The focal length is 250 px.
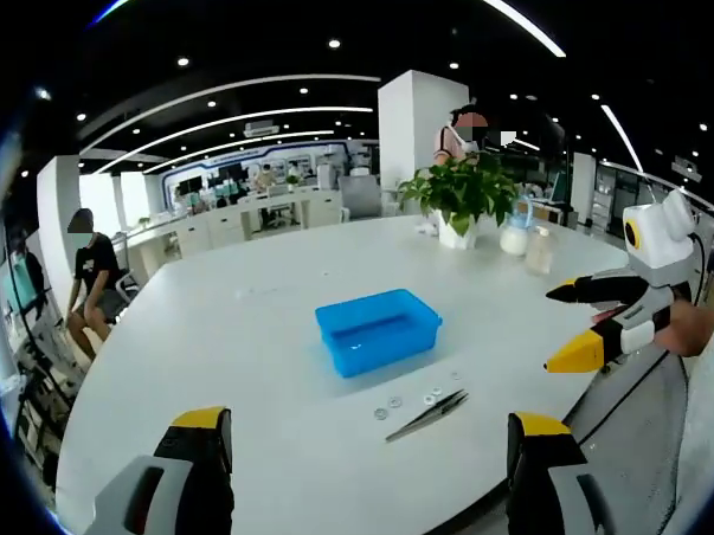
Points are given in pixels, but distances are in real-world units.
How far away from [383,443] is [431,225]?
84.4 cm

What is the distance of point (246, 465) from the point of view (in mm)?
196

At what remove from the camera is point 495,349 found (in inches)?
13.58

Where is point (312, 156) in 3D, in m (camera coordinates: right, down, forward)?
(-0.989, -2.418, 4.997)

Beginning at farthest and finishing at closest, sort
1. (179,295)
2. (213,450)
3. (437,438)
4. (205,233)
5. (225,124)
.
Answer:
(225,124)
(205,233)
(179,295)
(437,438)
(213,450)

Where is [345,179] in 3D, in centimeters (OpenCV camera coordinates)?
(-13.9, -99.2, 268.0)

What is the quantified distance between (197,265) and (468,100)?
362.4cm

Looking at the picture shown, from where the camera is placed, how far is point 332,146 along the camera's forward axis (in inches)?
197.95

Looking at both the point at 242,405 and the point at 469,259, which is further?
the point at 469,259

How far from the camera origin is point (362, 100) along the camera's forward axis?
4068 millimetres

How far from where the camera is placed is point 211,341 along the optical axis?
0.42 meters

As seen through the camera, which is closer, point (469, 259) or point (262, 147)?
point (469, 259)

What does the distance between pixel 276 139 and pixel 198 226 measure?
3289 mm

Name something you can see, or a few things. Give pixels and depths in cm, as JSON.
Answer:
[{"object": "blue container", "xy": [377, 330], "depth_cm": 42.3}, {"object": "table", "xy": [251, 352], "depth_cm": 38.9}]

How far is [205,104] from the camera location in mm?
2928

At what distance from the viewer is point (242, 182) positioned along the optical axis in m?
4.54

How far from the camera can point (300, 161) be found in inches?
194.61

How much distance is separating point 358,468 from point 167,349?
0.44 m
